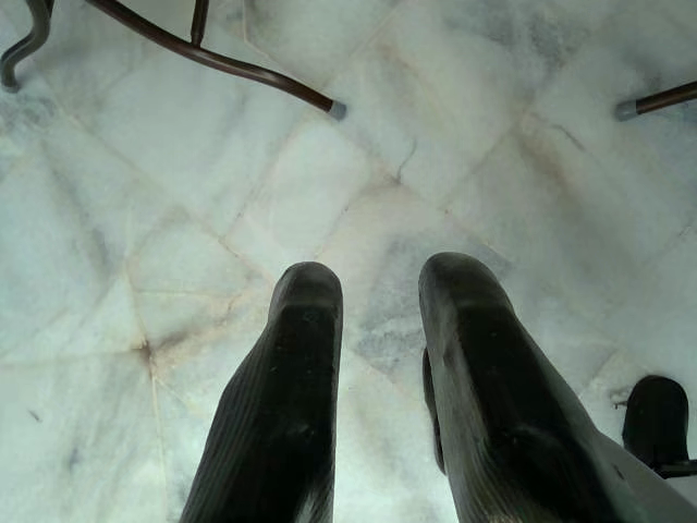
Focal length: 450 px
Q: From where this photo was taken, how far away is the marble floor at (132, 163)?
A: It's 768 millimetres away.
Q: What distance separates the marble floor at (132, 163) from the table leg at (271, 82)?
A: My estimate is 311 millimetres.
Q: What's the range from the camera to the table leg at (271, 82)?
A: I'd say 632 millimetres.
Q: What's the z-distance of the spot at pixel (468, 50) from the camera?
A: Roughly 694 millimetres.
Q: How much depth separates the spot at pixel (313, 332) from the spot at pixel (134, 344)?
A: Something like 656 millimetres.
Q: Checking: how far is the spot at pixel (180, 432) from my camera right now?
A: Estimated at 695 millimetres.
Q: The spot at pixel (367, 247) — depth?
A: It's about 680 millimetres away.
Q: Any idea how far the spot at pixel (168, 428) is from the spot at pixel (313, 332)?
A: Roughly 736 millimetres in a straight line.
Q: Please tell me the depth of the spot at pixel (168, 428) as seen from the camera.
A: Looks like 699 millimetres.
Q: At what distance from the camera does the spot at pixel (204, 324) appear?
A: I'd say 709 millimetres.
